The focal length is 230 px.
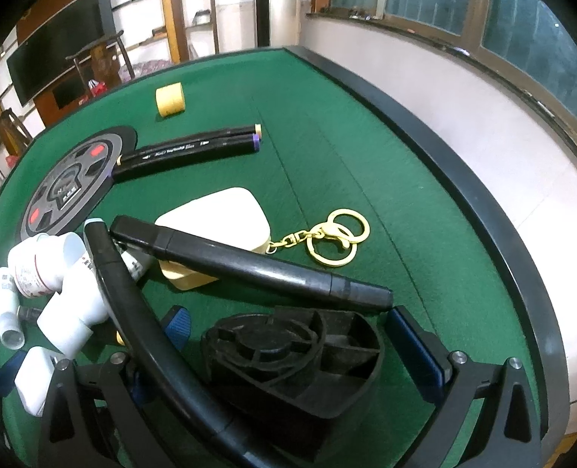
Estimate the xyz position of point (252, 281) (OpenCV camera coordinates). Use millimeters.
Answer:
(-15, 20, 98)

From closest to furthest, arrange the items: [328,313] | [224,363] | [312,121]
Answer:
[224,363], [328,313], [312,121]

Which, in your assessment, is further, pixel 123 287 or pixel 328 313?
pixel 328 313

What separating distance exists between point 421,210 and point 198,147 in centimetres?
18.3

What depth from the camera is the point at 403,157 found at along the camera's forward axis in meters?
0.191

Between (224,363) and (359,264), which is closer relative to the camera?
(224,363)

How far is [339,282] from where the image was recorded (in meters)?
0.103

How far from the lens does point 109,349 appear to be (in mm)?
94

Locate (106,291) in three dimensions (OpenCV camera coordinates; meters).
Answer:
(-0.068, 0.021, 0.065)

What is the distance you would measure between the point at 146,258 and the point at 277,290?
0.247 feet

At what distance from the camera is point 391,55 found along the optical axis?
81.4 centimetres

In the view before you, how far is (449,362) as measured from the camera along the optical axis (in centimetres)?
6.1

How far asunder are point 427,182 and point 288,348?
0.593ft

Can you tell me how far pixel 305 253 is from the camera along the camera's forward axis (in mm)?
133

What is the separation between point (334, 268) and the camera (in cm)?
12.8

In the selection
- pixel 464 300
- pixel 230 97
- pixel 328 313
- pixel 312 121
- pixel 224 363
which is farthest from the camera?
pixel 230 97

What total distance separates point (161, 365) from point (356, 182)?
0.166 metres

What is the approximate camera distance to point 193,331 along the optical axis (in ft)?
0.348

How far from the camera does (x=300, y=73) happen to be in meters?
0.325

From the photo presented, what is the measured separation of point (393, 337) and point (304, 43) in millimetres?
2084

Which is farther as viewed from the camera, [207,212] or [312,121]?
[312,121]

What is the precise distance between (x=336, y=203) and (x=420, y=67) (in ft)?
3.457

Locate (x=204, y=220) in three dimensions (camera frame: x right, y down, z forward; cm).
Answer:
(-4.6, -0.8, 12.1)
